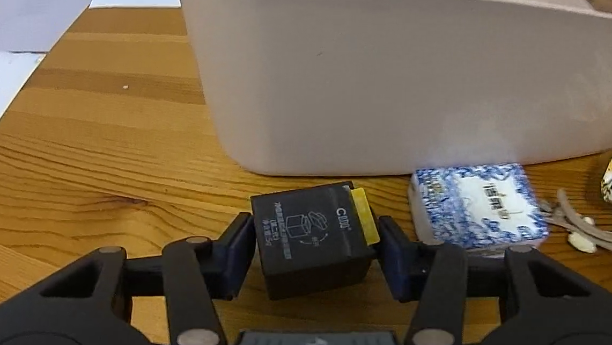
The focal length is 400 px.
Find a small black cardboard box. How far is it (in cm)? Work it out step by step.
Pixel: (311, 244)
Edge pixels: (258, 249), (363, 231)
Size in pixels = √((363 - 258)² + (249 - 231)²) = 107 px
Actual size ≈ 3.5 cm
Distance = focal length · actual size / size in pixels = 400 · 3.5 / 107 = 13.1 cm
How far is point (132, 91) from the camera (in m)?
0.252
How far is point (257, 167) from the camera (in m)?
0.195
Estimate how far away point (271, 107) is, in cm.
15.9
